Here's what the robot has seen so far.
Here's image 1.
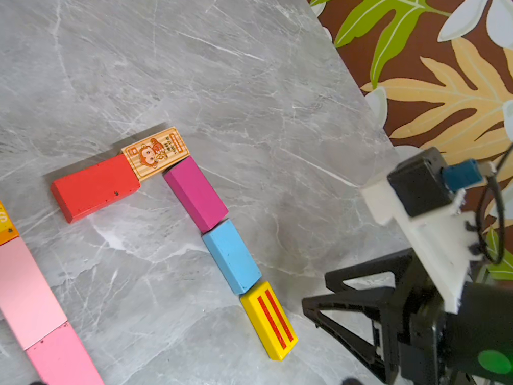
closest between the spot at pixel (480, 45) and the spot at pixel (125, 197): spot at pixel (125, 197)
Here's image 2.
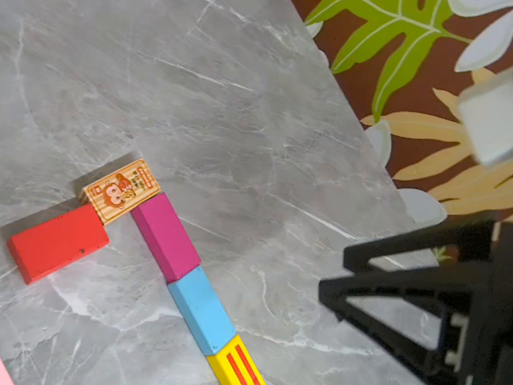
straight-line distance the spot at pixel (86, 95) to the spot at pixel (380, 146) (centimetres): 47
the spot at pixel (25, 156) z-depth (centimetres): 24
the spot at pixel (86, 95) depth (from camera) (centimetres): 29
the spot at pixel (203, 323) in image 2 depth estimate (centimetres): 28
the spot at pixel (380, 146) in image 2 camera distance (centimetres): 65
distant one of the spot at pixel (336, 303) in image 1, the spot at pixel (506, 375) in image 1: spot at pixel (336, 303) in image 1
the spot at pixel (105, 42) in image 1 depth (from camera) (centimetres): 30
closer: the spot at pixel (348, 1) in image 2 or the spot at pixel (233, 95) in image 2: spot at pixel (233, 95) in image 2
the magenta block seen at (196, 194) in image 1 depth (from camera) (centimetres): 30
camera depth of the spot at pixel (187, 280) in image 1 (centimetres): 28
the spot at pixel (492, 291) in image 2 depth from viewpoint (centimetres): 19
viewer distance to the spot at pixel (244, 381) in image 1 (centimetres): 28
